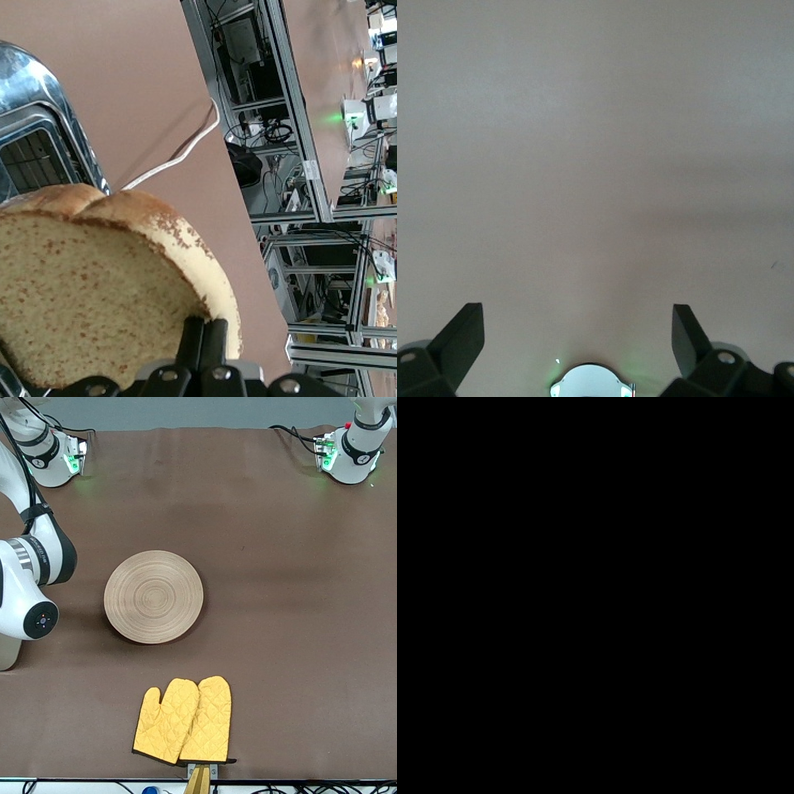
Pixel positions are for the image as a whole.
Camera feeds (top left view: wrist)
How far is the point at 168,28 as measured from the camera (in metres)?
0.707

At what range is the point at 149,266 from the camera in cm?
15.3

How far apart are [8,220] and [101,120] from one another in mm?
402

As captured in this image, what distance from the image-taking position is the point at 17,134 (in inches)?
9.30

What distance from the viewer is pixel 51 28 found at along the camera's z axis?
0.494 m

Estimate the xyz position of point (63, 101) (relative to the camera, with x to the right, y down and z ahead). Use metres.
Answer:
(-0.085, -0.062, 0.270)

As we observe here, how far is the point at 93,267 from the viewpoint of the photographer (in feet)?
0.538

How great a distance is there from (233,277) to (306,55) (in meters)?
0.998

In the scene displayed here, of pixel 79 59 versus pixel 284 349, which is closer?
pixel 79 59

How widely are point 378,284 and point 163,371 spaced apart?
242.9 cm

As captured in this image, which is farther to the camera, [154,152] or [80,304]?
[154,152]

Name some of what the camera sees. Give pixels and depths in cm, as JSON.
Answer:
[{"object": "bread", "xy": [69, 284], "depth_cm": 17.4}]

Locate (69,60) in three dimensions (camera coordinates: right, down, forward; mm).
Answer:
(-156, -169, 515)

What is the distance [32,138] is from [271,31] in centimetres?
123.5

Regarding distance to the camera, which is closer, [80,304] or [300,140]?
[80,304]

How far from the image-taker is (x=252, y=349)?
0.882 m

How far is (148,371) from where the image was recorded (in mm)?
132

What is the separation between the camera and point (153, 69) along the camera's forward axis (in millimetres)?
661
